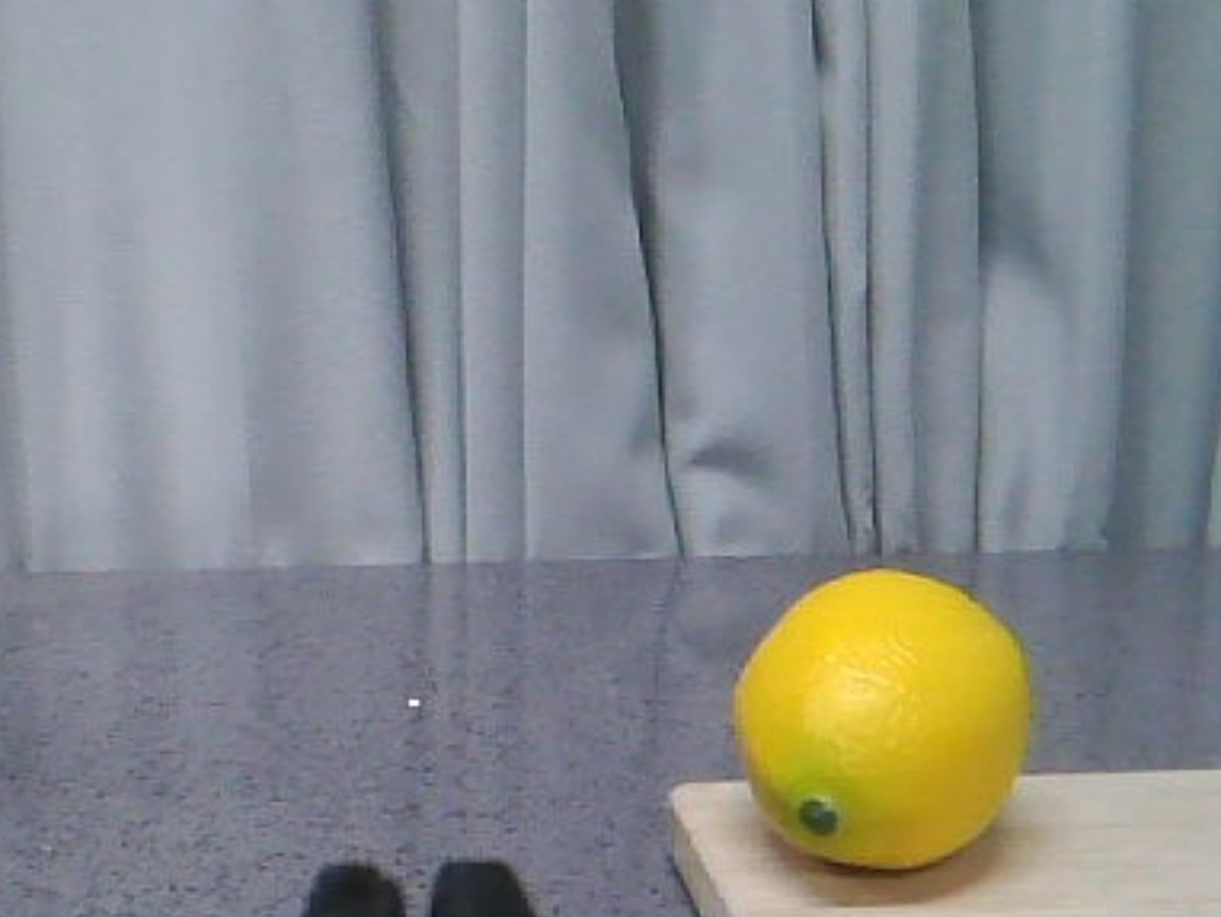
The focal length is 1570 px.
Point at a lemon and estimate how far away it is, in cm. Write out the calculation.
Position in the image: (880, 694)
Opposite edges: (752, 654), (1012, 784)
Apparent size = √((1012 - 752)² + (784 - 654)²) = 291 px
Actual size ≈ 6.6 cm
Depth = focal length × actual size / apparent size = 1570 × 6.6 / 291 = 35.6 cm
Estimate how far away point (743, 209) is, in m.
0.733
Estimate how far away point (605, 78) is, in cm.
72.0
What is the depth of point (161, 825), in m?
0.465
